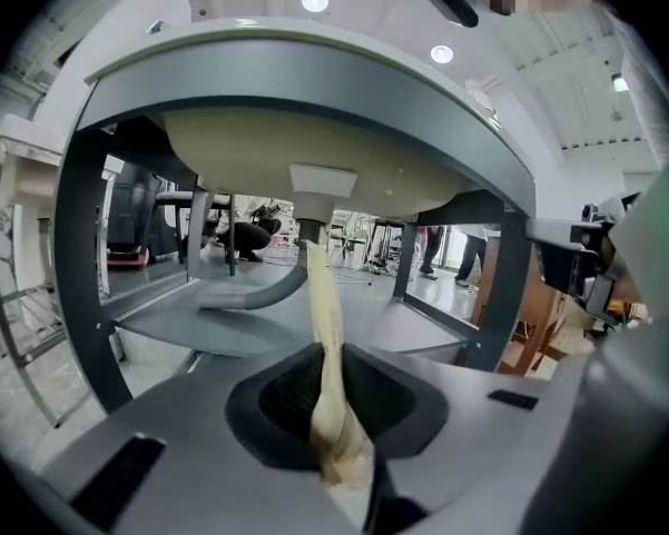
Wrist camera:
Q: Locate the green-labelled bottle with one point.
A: green-labelled bottle not found
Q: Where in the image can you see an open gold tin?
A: no open gold tin in this image
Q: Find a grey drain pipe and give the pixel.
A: (258, 295)
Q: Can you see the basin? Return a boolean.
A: true
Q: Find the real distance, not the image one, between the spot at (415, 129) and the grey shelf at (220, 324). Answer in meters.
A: 0.352 m
